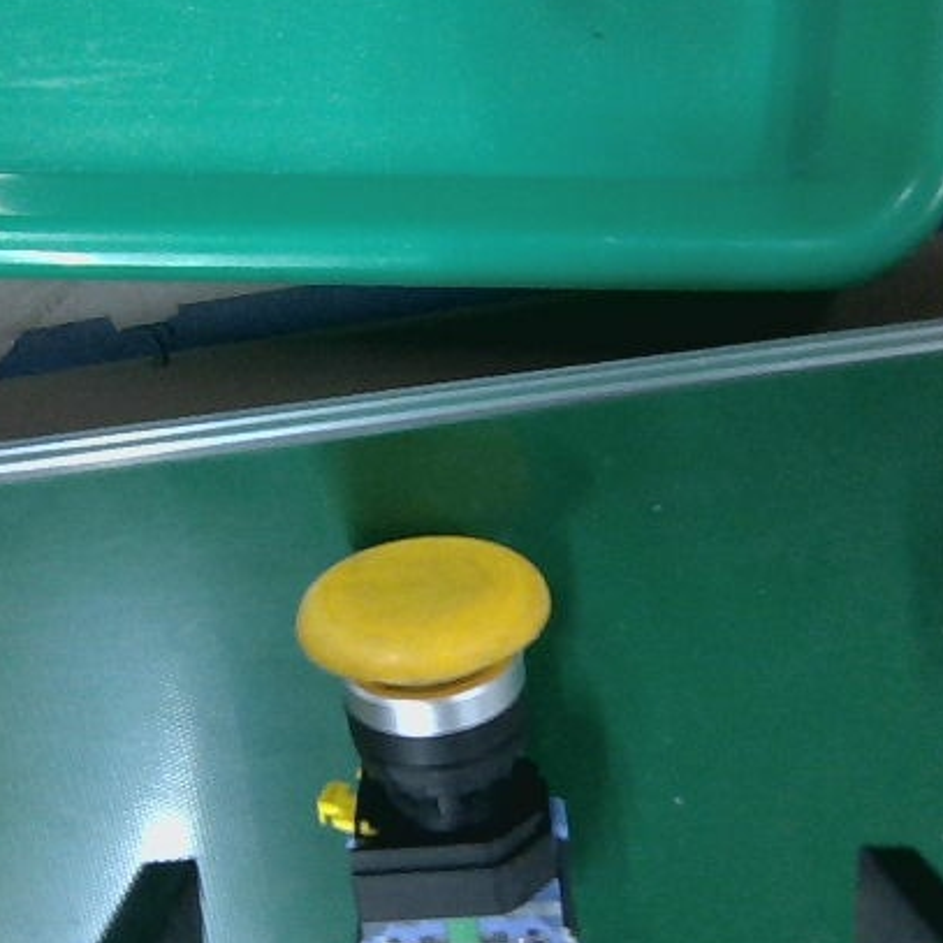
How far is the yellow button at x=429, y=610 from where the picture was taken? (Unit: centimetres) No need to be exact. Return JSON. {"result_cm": 17}
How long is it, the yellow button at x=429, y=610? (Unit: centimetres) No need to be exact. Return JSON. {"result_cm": 4}
